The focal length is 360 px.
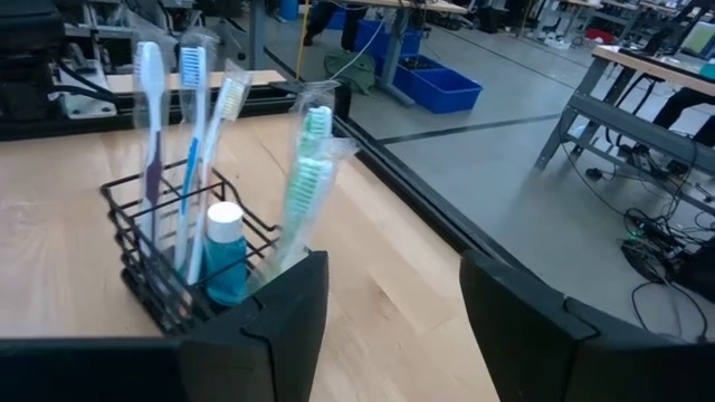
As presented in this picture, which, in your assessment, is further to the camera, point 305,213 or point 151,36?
point 151,36

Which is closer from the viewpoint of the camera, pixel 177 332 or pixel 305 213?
pixel 305 213

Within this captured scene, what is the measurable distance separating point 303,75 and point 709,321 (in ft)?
9.410

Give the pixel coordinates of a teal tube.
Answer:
(225, 256)

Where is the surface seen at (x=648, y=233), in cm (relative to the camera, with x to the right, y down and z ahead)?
(171.3, 18.7, 210.5)

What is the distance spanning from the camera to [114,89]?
20.53 inches

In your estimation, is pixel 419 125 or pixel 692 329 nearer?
pixel 692 329

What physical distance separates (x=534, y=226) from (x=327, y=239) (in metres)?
1.899

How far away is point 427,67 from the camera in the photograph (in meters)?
3.308

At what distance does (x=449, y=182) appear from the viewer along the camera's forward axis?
2174 millimetres

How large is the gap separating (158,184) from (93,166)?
22.5 centimetres

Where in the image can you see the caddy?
(169, 280)

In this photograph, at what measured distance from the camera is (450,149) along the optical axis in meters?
2.520

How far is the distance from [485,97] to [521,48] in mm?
2338

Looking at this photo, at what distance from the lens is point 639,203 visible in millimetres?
2421

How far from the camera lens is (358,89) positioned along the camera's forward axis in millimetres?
2959

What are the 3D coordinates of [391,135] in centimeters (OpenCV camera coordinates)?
(22.6, -46.7, 251.8)

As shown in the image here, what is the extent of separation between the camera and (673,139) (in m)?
1.971

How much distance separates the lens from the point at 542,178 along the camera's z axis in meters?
2.458
